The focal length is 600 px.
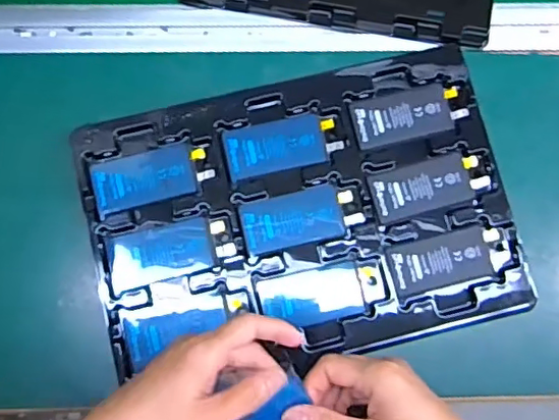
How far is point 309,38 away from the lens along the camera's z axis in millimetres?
526

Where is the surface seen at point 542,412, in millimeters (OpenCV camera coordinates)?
(656, 505, 1480)

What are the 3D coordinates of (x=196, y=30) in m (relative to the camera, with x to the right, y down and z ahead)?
(-0.074, -0.160, 0.533)

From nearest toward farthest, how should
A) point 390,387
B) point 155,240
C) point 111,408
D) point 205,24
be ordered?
point 111,408 < point 390,387 < point 155,240 < point 205,24

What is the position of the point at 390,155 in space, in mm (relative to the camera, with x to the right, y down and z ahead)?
(92, -45, 492)

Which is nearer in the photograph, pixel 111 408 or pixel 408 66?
pixel 111 408

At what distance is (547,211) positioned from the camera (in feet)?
1.692

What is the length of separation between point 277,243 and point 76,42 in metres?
0.255

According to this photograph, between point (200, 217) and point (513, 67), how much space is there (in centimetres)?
30.8

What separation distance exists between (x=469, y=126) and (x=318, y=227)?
153 millimetres

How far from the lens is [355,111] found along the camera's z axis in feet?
1.632

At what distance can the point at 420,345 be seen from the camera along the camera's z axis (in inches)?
18.96

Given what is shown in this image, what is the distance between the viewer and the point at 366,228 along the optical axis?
1.584ft

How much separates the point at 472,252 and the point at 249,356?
0.206 m

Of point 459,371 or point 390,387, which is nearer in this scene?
point 390,387

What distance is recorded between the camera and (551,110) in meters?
0.528

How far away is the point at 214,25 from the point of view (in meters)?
0.529

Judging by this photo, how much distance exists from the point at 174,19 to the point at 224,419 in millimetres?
346

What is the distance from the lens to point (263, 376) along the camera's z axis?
384 mm

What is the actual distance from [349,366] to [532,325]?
210mm

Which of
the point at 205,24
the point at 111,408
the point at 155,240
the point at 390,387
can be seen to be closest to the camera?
the point at 111,408

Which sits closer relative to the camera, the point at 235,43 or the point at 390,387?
the point at 390,387

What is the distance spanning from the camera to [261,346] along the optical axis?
40.3 centimetres
